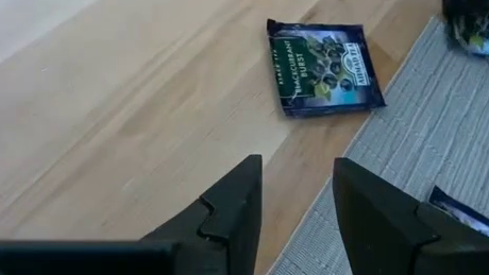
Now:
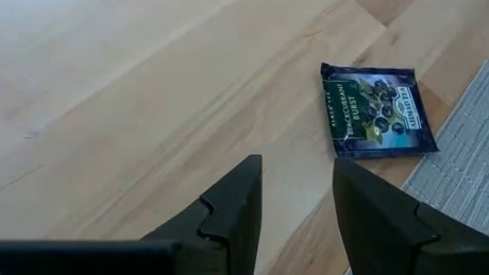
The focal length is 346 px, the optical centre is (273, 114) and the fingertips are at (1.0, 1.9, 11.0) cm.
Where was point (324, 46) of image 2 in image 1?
[271, 1]
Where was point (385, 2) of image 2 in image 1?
out of view
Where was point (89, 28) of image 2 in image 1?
out of view
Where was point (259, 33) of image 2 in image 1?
out of view
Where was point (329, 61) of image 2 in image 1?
[275, 17]
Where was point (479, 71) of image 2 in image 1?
[426, 28]
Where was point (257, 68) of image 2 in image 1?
[199, 25]
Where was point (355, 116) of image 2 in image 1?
[302, 74]
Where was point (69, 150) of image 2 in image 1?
out of view
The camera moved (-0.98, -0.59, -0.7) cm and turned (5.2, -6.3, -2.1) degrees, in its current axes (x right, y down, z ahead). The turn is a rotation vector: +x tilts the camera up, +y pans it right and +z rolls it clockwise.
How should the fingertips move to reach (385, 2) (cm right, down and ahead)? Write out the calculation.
Match in image 1: out of view, so can't triangulate
Depth: about 28.0 cm
Right of the camera = (x - centre x) * depth / focal length = (385 - 273) * 28.0 / 346 = 9.1 cm
Down from the camera = (y - centre y) * depth / focal length = (2 - 114) * 28.0 / 346 = -9.1 cm
From the fingertips = (right, down, depth) - fingertips = (9.1, -9.1, 28.0) - (1.0, 1.9, 11.0) = (8.1, -11.0, 17.0) cm
Between the fingers? no
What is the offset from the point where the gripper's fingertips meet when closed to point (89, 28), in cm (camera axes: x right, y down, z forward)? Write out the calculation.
Match in image 1: out of view, so can't triangulate
Depth: about 21.0 cm
Right of the camera: about -11.3 cm
Down from the camera: about -5.3 cm
From the fingertips = (right, down, depth) - fingertips = (-11.3, -5.3, 21.0) - (1.0, 1.9, 11.0) = (-12.3, -7.2, 10.0) cm
Between the fingers? no
